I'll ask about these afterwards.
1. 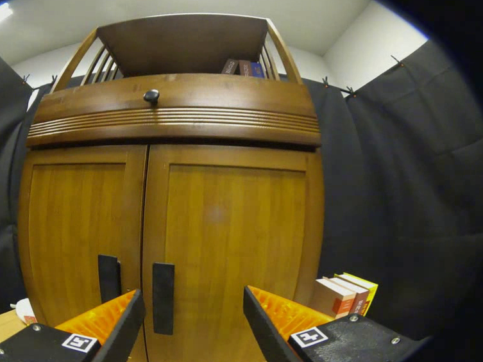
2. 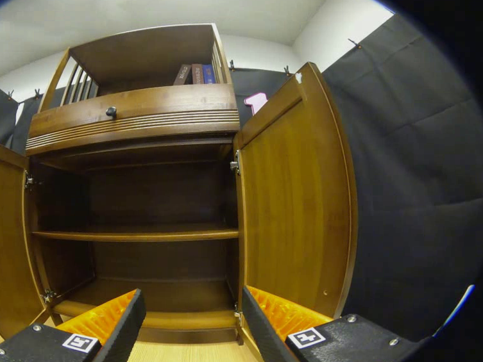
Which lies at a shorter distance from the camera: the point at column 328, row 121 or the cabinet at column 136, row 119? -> point at column 328, row 121
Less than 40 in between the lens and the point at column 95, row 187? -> yes
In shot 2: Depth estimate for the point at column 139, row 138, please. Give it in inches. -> 16.4
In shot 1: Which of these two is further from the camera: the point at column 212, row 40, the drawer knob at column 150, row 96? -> point at column 212, row 40
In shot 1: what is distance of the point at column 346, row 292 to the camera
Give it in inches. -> 16.6
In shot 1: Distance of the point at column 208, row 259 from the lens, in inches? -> 11.6
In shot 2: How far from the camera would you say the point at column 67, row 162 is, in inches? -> 17.7
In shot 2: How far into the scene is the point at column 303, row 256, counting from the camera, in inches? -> 9.3
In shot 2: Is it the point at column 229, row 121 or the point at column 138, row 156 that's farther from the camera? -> point at column 138, row 156
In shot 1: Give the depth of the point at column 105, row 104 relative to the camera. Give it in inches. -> 11.9
